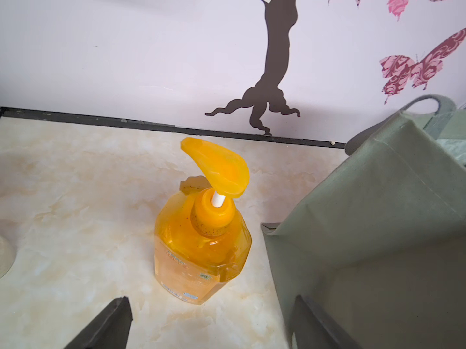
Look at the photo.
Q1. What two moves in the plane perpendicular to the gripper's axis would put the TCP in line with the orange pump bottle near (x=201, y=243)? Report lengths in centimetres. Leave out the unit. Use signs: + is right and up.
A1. -1, -4

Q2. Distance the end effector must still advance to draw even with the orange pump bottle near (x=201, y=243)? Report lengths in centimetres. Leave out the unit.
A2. 8

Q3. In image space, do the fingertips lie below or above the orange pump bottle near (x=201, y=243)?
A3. below

